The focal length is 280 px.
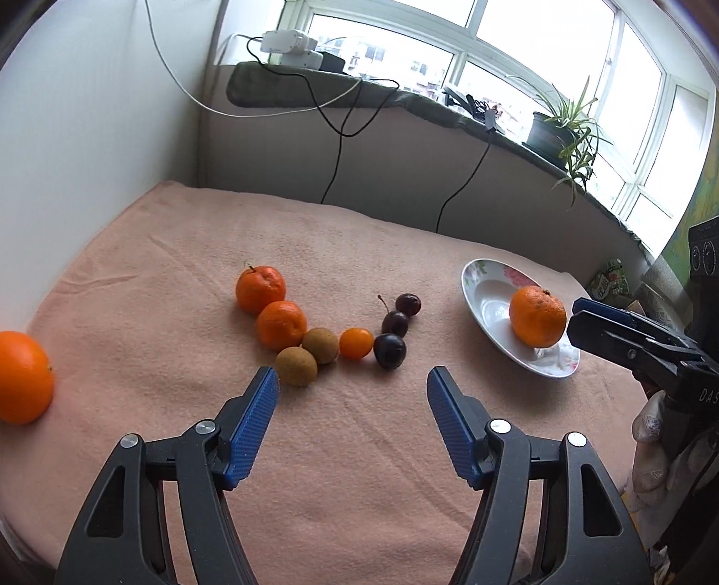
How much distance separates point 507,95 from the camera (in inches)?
38.24

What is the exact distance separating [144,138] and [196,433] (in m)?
0.38

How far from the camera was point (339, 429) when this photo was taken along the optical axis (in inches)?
6.42

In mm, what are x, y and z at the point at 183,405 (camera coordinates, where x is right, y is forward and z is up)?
(-111, 141, -71)

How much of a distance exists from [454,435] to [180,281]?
0.24 metres

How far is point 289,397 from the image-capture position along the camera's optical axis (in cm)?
17.1

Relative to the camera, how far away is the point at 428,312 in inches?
10.84

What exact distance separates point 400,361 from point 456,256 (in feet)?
0.76

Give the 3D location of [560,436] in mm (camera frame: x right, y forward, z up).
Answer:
(193, 190, -136)

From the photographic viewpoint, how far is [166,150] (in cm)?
31.4

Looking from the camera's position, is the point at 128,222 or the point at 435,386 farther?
the point at 128,222

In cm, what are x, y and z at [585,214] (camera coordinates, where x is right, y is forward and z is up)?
(62.1, 56.4, 21.7)

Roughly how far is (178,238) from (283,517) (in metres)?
0.28

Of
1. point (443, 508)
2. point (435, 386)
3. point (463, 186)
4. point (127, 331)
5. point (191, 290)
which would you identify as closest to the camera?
point (435, 386)

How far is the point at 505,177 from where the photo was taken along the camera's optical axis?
1.642ft

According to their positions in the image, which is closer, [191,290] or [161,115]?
[191,290]

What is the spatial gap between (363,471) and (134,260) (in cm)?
27.5

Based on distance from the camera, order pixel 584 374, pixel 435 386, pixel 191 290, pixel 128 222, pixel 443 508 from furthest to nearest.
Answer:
pixel 584 374 → pixel 128 222 → pixel 191 290 → pixel 443 508 → pixel 435 386

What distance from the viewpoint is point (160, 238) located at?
0.24m

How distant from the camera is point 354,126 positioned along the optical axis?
16.75 inches

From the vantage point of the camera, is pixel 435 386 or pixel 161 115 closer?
pixel 435 386

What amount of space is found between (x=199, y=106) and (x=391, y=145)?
1.195 ft

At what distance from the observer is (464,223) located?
1.848ft
